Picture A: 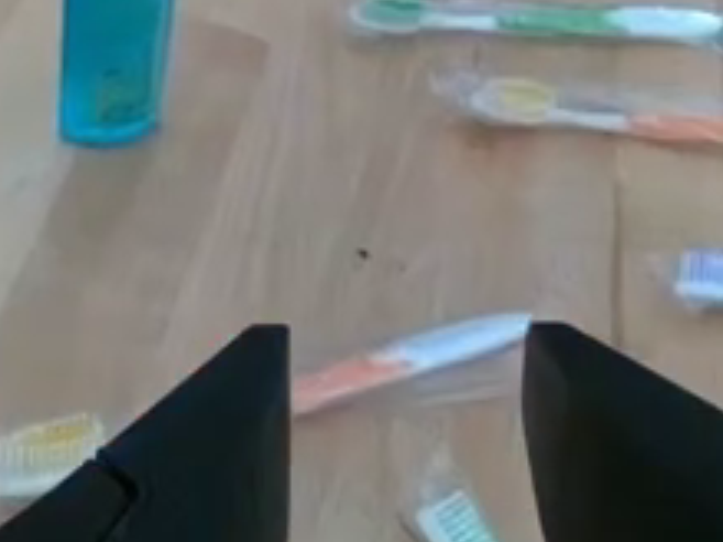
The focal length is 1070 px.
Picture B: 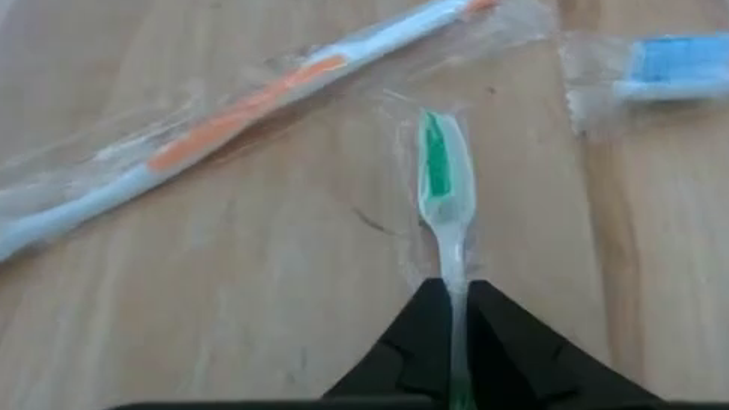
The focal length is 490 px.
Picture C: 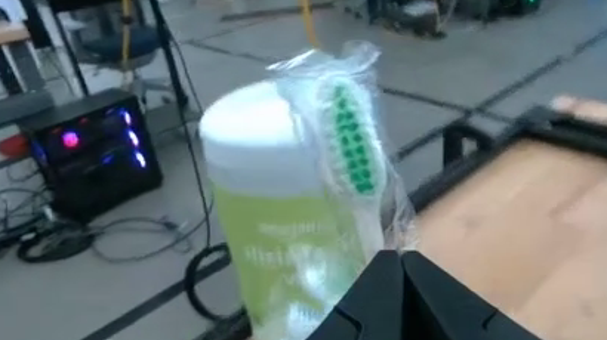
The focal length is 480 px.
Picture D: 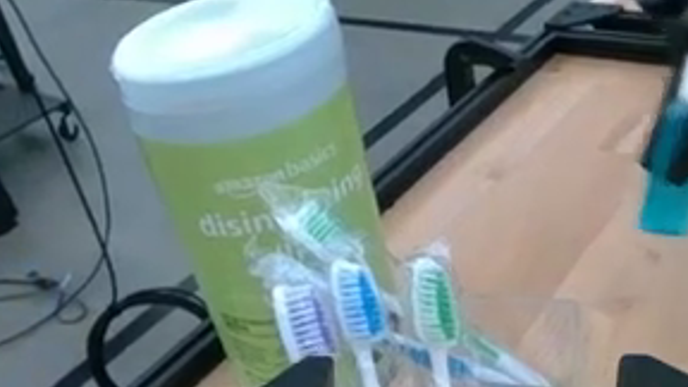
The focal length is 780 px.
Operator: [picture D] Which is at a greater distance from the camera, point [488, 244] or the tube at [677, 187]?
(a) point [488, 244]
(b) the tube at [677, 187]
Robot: (a) point [488, 244]
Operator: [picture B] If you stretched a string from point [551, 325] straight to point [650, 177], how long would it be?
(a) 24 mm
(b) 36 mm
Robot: (b) 36 mm
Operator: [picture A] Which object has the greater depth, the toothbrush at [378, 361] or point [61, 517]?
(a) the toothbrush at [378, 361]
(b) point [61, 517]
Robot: (a) the toothbrush at [378, 361]
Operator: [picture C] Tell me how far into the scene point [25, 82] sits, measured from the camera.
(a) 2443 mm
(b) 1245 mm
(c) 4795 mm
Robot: (a) 2443 mm
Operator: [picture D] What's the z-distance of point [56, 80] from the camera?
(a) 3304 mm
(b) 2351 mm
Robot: (a) 3304 mm
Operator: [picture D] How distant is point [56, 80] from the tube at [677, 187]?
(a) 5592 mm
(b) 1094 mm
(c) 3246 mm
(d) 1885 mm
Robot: (c) 3246 mm
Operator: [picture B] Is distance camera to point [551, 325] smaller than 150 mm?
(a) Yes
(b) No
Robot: (a) Yes
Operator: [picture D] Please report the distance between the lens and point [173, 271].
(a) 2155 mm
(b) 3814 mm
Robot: (a) 2155 mm
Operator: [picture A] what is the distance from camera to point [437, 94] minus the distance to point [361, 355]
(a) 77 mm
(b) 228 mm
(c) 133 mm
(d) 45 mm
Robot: (a) 77 mm
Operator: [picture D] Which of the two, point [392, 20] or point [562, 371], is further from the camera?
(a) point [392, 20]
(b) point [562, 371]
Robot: (a) point [392, 20]
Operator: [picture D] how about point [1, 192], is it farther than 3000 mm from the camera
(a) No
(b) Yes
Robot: (a) No
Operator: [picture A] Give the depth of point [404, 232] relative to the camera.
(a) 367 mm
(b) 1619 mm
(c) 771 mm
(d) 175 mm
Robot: (a) 367 mm
